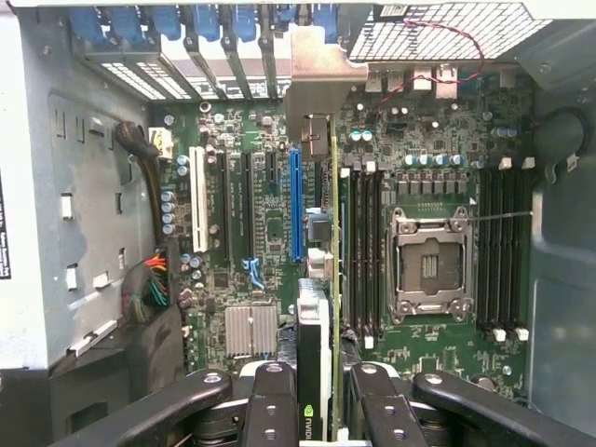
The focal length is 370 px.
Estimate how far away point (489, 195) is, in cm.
31.7
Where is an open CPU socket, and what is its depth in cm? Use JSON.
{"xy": [429, 266], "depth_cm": 32.2}
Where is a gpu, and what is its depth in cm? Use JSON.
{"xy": [316, 327], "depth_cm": 12.4}
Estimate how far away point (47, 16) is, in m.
0.18
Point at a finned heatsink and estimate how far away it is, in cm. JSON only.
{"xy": [250, 329], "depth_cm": 31.9}
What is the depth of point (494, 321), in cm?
32.2
